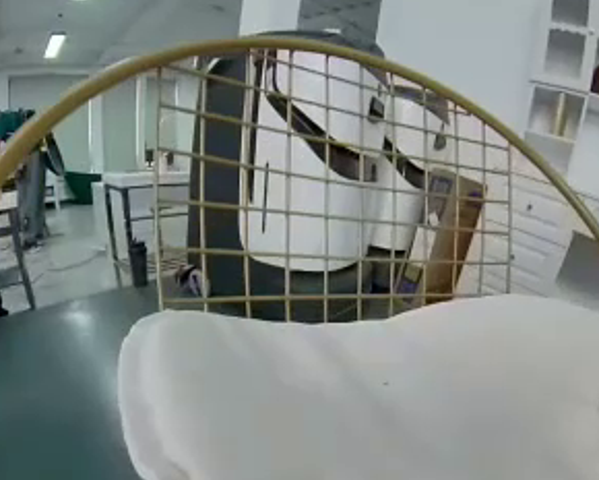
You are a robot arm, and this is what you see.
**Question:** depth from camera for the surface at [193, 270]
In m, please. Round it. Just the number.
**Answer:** 1.4

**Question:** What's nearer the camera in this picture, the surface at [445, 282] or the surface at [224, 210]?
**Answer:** surface at [224, 210]

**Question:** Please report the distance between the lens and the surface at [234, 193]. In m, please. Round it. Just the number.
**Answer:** 1.2

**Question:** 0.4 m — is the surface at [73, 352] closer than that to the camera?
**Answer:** Nope.

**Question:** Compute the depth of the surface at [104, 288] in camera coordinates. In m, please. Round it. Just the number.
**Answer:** 2.0

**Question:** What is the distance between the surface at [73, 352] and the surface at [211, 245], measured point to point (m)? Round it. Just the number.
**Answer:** 0.7

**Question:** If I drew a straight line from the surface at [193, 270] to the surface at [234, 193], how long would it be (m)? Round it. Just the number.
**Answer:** 0.4

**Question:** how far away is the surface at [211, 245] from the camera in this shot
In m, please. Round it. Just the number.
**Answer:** 1.3

